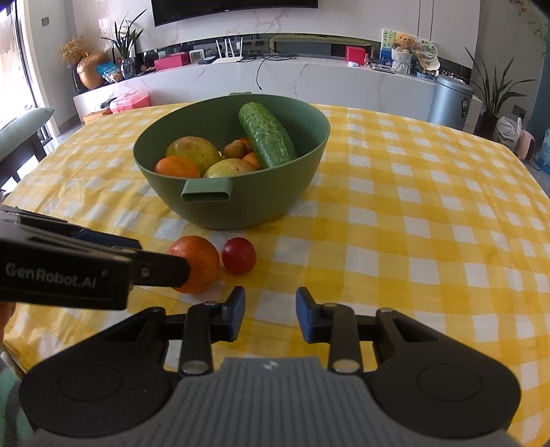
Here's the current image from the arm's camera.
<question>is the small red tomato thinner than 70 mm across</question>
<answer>yes</answer>
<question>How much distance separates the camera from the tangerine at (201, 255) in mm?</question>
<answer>182 mm</answer>
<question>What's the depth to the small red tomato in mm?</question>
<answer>201 mm</answer>
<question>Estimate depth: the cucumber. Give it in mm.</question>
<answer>225 mm</answer>
